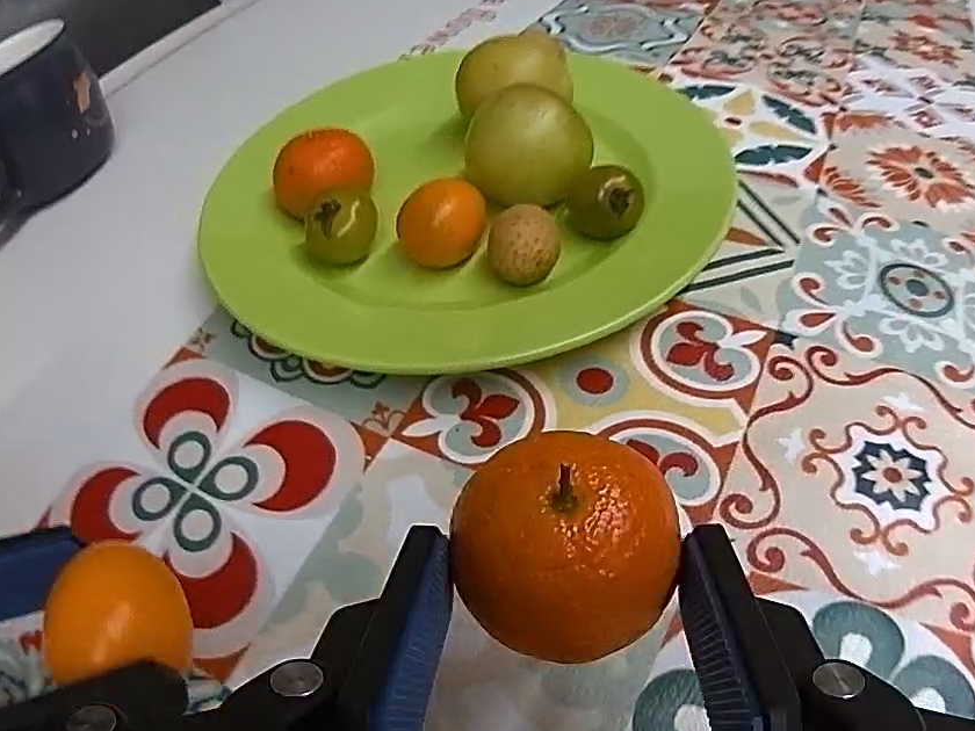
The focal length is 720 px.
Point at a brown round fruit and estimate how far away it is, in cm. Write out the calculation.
Pixel: (526, 241)
Edge pixels: (524, 204), (524, 286)
Span in pixels = 286 - 204 = 82 px
Real span: about 2.8 cm
Depth = focal length * real span / span in pixels = 720 * 2.8 / 82 = 24.6 cm
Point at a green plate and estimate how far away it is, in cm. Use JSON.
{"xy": [390, 315], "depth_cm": 23.4}
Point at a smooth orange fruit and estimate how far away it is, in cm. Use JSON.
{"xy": [564, 525], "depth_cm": 11.2}
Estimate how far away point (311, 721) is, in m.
0.073
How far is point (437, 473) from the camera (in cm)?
20.9
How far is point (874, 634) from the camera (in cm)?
17.0
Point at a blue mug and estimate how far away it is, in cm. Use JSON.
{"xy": [35, 131], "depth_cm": 29.0}
